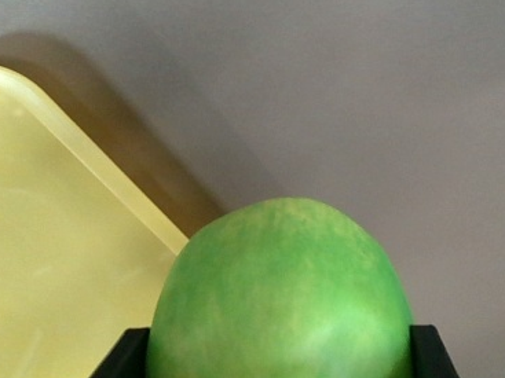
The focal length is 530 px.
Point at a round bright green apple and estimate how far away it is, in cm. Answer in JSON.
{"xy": [280, 375], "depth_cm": 12.4}
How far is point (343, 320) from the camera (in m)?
0.131
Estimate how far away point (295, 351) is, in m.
0.125
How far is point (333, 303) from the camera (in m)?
0.133
